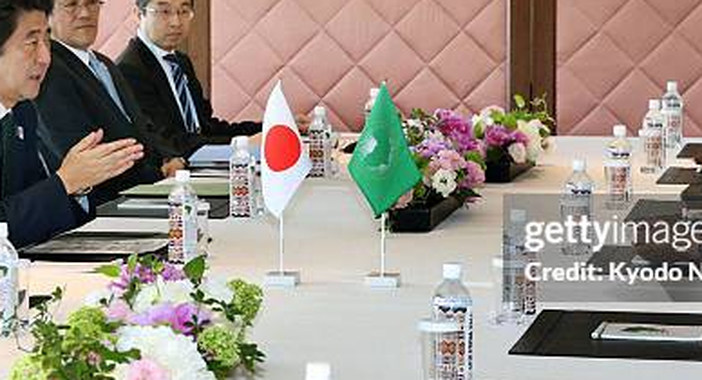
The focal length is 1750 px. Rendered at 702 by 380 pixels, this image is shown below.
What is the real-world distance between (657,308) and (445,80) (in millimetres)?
4878

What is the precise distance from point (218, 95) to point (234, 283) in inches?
224

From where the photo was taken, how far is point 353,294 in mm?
3668

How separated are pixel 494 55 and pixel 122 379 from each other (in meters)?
6.11

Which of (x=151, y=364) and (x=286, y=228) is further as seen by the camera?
(x=286, y=228)

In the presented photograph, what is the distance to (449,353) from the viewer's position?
8.94ft

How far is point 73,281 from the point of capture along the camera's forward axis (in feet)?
12.4

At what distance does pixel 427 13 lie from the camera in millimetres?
8210

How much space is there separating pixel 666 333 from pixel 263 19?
212 inches

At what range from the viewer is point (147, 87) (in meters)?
6.77

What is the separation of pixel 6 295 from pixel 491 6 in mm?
5262

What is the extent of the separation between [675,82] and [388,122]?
4.24 metres

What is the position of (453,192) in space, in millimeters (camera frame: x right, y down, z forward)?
(283, 8, 4831)

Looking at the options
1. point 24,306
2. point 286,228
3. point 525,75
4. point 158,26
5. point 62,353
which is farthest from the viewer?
point 525,75

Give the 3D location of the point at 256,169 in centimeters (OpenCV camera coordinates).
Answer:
(-27, -6, 498)

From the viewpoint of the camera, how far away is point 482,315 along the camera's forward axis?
3.40 metres

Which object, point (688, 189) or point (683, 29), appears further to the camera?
point (683, 29)

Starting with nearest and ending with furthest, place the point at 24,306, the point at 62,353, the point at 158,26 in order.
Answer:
1. the point at 62,353
2. the point at 24,306
3. the point at 158,26

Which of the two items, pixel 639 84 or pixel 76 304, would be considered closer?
pixel 76 304

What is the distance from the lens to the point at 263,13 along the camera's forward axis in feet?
27.3

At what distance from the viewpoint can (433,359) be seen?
2.73m

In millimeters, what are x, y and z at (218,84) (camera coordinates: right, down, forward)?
(-640, -510, 8420)

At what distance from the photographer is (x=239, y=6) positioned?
27.4ft
